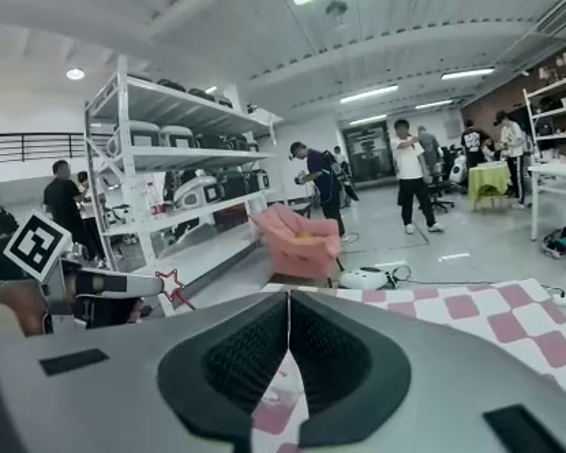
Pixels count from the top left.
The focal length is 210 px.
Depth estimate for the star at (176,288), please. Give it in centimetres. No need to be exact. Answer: 28 cm
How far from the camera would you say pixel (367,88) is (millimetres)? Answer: 3937 mm
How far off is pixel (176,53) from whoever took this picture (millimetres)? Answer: 1857 mm
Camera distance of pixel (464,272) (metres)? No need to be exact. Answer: 1.52 m
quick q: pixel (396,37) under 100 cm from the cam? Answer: no
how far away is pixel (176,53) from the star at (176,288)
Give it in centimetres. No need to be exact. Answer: 296 cm
